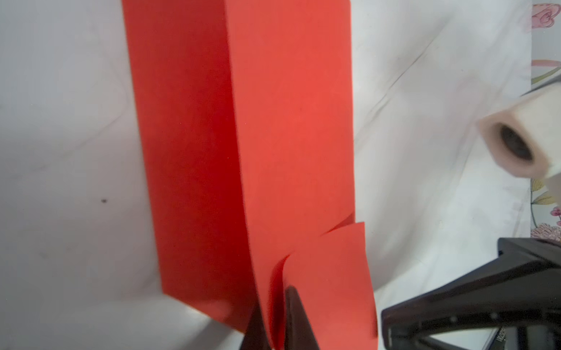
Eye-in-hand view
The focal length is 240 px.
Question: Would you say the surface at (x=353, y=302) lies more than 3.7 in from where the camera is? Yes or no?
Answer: Yes.

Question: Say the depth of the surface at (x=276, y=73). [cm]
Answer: 8.7 cm.

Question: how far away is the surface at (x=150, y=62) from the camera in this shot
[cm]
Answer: 6.9 cm.

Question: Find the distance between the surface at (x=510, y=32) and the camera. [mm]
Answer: 359 mm.

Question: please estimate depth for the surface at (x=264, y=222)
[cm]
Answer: 9.0 cm.

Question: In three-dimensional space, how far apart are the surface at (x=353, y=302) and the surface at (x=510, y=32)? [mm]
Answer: 467 mm.

